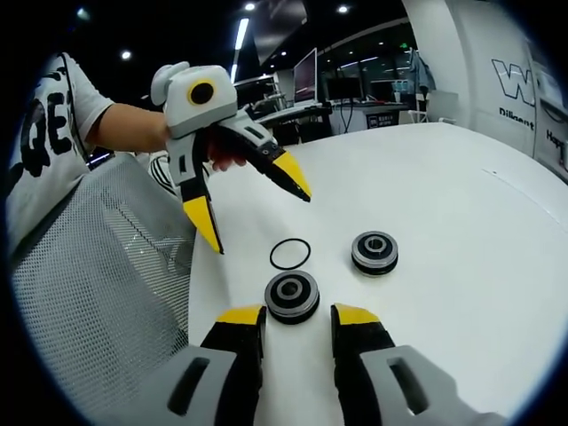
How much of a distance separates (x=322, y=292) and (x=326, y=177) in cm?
23.1

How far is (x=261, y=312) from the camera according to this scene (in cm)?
10.1

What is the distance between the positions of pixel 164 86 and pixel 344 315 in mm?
243

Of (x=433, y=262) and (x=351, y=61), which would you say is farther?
(x=351, y=61)

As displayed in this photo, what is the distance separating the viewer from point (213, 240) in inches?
5.14

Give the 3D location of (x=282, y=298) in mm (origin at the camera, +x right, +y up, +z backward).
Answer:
(-7, -59, -128)

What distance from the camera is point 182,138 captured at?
0.158 metres

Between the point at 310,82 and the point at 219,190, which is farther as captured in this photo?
the point at 310,82

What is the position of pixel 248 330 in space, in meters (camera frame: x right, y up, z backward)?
(-0.021, -0.055, -0.078)

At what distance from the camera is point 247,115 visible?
184mm

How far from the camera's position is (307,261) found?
18.0cm

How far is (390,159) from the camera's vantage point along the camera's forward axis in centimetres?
34.8

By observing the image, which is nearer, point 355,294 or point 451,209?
point 355,294

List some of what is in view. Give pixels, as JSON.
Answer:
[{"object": "loose black rubber ring", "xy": [290, 254]}]

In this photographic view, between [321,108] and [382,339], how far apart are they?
0.763m

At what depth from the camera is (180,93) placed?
11.7cm

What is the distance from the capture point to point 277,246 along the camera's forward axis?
208 millimetres

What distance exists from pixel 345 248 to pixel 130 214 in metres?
0.278
